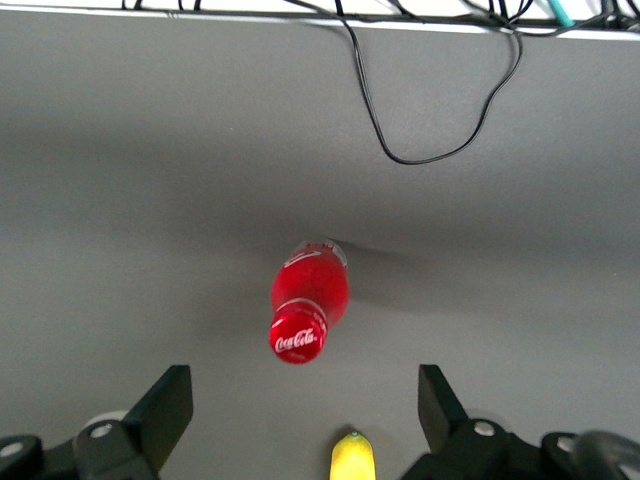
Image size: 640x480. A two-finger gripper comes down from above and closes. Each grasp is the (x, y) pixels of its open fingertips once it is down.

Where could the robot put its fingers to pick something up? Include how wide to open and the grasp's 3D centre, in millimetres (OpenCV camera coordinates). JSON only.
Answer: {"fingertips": [[261, 293], [350, 317]], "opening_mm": 50, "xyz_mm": [-10, 35, 209]}

